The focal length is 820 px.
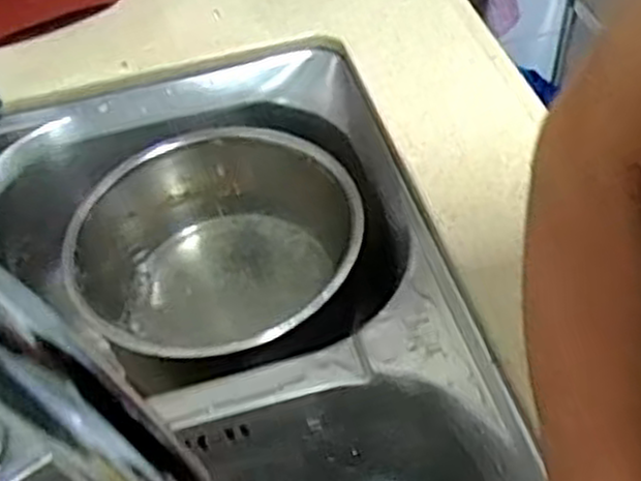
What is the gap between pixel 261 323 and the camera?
27.93 inches

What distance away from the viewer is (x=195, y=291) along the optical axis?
702 millimetres

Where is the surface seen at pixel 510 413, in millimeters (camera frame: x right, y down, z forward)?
(119, 108, 512)

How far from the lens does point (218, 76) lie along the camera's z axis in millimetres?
745

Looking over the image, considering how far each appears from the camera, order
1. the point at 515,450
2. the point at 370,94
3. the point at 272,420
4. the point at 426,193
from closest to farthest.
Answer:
the point at 515,450 < the point at 272,420 < the point at 426,193 < the point at 370,94

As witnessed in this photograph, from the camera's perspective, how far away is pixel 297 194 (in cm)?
74.5

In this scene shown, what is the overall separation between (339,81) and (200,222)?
0.179 meters

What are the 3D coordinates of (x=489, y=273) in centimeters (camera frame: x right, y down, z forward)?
(11.5, 2.3, 55.7)

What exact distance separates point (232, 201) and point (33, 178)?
6.82 inches

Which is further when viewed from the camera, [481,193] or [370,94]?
[370,94]

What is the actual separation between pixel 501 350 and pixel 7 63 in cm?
47.0

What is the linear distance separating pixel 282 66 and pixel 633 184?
0.471m

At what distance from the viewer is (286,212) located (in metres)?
0.748

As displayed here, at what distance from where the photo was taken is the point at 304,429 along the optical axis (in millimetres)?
554

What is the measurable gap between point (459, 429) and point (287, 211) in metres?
0.296

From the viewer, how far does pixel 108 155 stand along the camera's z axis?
0.744 m

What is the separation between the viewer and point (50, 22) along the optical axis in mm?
757

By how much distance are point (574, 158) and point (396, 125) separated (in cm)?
32.8

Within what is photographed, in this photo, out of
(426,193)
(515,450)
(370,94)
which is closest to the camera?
(515,450)

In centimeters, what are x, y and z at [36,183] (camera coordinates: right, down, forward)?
(-25.0, -5.0, 72.4)

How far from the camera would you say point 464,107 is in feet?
2.176

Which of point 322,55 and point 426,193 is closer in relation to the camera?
point 426,193

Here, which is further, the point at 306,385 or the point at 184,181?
the point at 184,181
